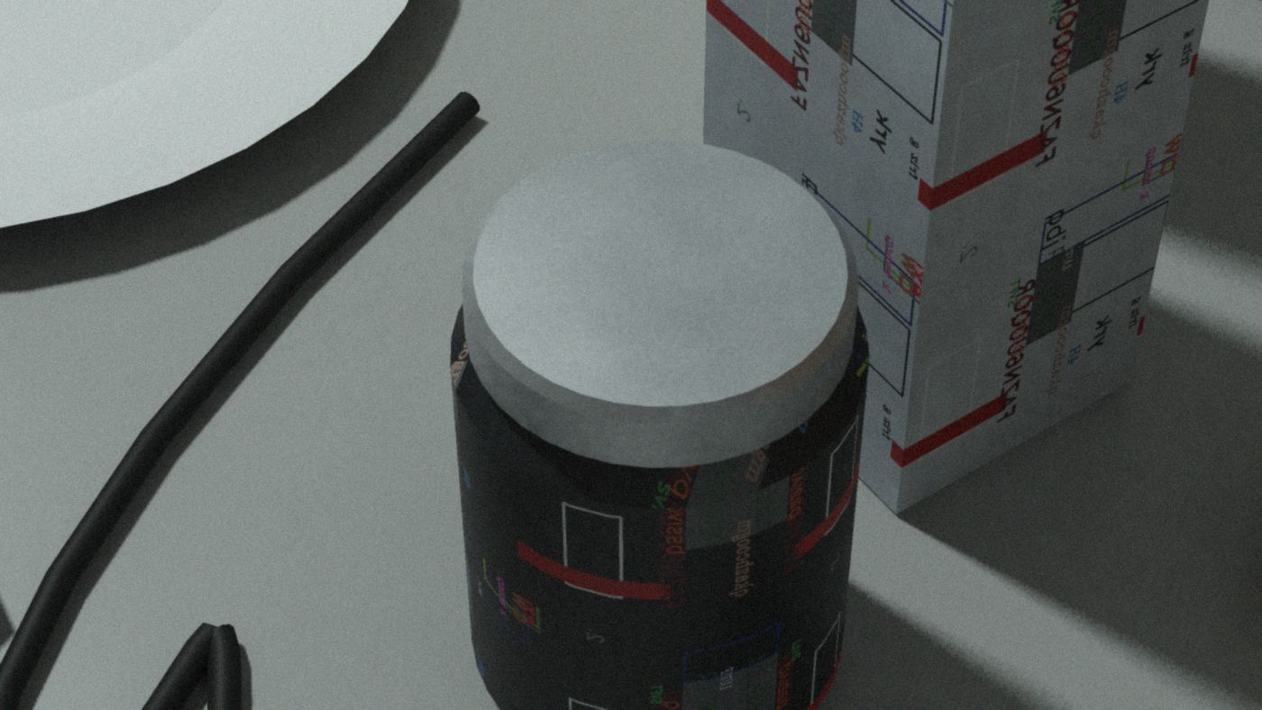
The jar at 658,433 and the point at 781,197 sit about 0.056 m from each other.
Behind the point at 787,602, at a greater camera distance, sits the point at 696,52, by 0.180 m.
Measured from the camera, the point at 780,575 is 0.465 m away.
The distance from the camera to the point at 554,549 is 0.457 m.
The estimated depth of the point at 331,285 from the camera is 0.598 m.
